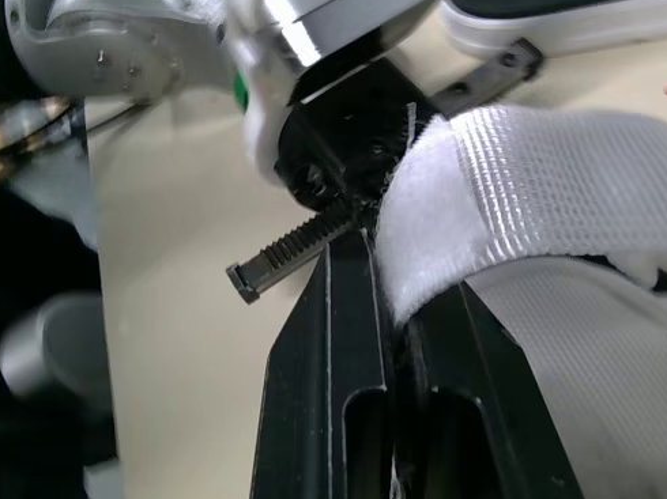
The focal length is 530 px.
Tell me the distance between the ribbed webbing strap @ 541,186 and pixel 272,87.
8.8 cm

which of pixel 48,412 and pixel 600,225 does the camera see from farther away
pixel 48,412

If I'm looking through this camera, how far away is the ribbed webbing strap @ 541,186?
7.0 cm

Pixel 528,63 vs pixel 272,87: how much deeper into the scene is the first?
2.5 cm

I'd like to know the distance between pixel 528,63 and pixel 293,250.
9.5 cm

camera to pixel 293,250 distance pls
17.2 cm

